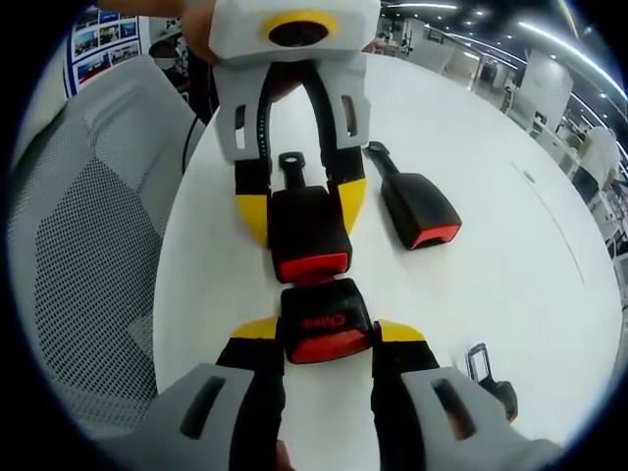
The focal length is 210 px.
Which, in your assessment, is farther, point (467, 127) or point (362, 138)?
point (467, 127)

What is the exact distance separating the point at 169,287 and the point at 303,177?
0.164m

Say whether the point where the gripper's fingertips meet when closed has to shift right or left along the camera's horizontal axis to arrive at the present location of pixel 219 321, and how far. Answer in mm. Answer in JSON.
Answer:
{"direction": "left", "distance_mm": 74}

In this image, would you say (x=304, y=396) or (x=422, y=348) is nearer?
(x=422, y=348)

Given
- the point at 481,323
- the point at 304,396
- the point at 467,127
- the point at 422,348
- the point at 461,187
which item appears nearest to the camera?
the point at 422,348

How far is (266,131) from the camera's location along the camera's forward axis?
10.9 centimetres

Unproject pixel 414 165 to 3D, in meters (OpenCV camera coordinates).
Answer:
(0.119, -0.086, 0.234)

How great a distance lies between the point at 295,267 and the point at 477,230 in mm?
195

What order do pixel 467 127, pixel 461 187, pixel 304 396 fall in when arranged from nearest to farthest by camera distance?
pixel 304 396, pixel 461 187, pixel 467 127

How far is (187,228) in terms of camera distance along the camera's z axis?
0.167 metres

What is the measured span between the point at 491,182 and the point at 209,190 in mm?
391

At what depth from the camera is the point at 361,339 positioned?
100 millimetres

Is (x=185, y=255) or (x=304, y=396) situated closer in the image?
(x=304, y=396)

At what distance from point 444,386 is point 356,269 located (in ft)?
0.358

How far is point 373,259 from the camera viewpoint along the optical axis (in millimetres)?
157

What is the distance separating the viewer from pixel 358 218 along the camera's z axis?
0.180 metres

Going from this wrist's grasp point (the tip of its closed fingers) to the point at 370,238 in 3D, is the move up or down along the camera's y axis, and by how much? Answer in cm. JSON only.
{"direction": "up", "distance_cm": 5.7}

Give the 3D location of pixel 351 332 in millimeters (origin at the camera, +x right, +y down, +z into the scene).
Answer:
(17, 52, 101)

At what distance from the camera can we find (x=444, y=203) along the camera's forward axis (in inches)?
6.07

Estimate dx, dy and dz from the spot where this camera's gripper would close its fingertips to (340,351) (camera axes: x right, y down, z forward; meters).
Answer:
(0.006, 0.002, -0.027)

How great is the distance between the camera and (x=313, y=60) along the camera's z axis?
88 mm

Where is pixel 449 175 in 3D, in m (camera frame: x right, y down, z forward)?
(0.173, -0.078, 0.232)

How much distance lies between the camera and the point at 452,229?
145 millimetres

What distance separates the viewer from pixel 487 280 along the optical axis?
0.476 ft

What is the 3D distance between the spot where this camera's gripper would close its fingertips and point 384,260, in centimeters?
6.8

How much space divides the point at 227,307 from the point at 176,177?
0.206 meters

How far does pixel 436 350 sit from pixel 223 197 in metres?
0.228
